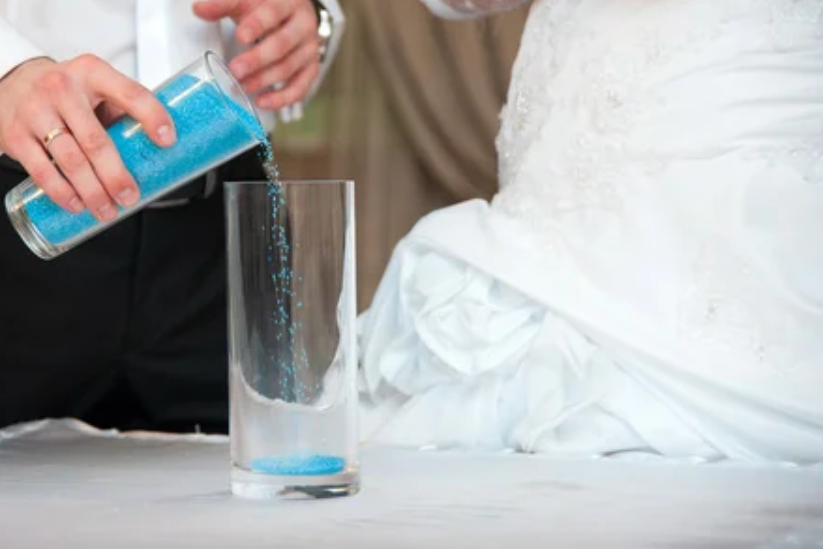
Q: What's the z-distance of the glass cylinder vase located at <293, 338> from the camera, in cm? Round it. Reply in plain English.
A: The glass cylinder vase located at <293, 338> appears at a camera distance of 154 centimetres.
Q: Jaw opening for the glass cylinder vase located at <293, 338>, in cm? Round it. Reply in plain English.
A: For the glass cylinder vase located at <293, 338>, the width is 9 centimetres.
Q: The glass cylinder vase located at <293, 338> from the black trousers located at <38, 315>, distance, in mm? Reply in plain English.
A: The actual distance between the glass cylinder vase located at <293, 338> and the black trousers located at <38, 315> is close to 617 millimetres.
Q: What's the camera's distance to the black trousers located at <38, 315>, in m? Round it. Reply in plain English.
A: The distance from the camera to the black trousers located at <38, 315> is 2.11 metres.
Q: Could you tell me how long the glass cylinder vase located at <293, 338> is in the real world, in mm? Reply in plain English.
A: Tip to tip, the glass cylinder vase located at <293, 338> measures about 217 millimetres.
